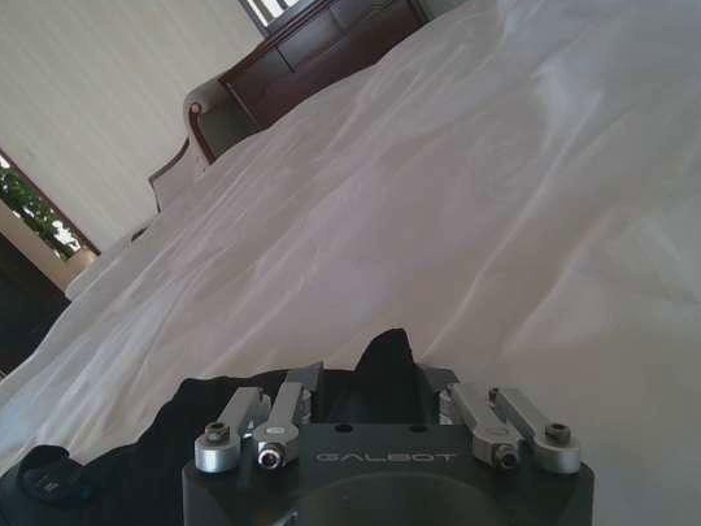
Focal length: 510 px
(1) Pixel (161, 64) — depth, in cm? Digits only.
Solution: 339.3
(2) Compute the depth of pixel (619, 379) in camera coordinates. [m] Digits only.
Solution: 0.173
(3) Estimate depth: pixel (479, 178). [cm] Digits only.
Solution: 36.7
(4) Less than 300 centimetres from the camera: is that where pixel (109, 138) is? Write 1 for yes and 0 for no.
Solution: 0
